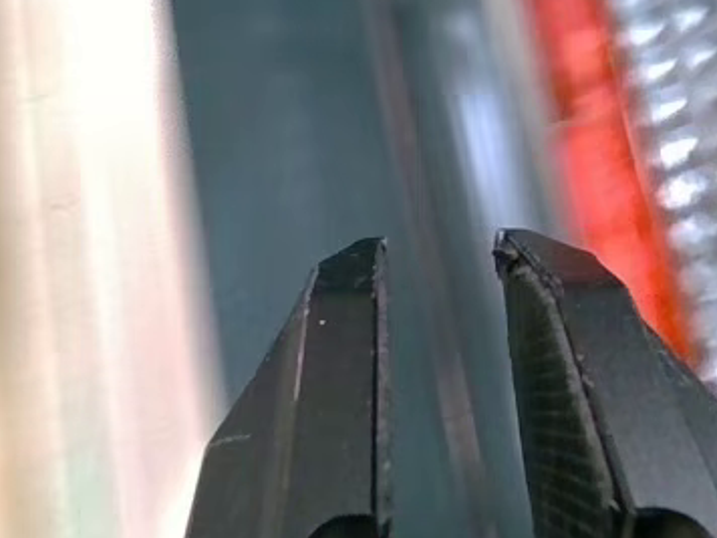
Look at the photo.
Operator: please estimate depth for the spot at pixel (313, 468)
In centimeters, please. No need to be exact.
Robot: It's roughly 6 centimeters from the lens.
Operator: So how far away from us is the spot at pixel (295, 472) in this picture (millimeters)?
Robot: I'd say 65 millimeters.
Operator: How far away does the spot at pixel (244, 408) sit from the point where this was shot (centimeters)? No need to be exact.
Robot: Close to 7 centimeters.
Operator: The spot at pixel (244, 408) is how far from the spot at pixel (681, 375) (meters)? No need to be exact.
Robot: I get 0.04 meters.
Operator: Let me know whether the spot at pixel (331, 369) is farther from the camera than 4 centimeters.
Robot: yes
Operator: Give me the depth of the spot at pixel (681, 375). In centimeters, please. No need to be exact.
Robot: About 7 centimeters from the camera.
